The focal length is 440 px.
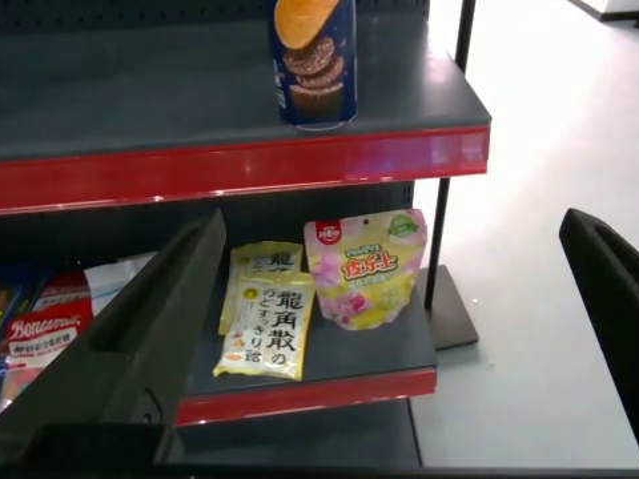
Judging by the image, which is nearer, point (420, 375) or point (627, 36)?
point (420, 375)

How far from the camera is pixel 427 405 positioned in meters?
1.148

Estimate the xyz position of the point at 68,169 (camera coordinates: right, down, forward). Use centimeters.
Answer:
(-19.4, -5.4, 35.7)

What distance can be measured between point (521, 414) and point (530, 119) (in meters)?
1.443

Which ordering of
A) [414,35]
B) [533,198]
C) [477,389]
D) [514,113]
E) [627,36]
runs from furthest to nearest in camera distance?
1. [627,36]
2. [514,113]
3. [533,198]
4. [477,389]
5. [414,35]

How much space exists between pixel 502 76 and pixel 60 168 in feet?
7.760

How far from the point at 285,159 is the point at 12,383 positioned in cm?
60.0

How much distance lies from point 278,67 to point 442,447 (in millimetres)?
1048

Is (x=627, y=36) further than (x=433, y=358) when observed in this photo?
Yes

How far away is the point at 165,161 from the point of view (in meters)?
0.356

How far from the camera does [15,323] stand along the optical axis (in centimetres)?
73.1

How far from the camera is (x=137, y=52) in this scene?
0.514 m

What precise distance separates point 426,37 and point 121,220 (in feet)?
1.970

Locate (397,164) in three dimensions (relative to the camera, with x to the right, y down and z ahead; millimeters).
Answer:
(66, -63, 363)

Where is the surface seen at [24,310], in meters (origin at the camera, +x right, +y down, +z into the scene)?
(-0.481, 0.117, 0.762)

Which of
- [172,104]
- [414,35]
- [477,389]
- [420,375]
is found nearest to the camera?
[172,104]

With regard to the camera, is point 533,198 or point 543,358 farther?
point 533,198

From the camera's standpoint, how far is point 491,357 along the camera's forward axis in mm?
1221

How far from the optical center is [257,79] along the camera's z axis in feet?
1.435

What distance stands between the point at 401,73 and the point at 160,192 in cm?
24.8

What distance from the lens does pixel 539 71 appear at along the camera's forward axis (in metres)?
2.270

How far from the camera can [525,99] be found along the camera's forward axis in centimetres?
210.6

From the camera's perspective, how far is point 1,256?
846 millimetres
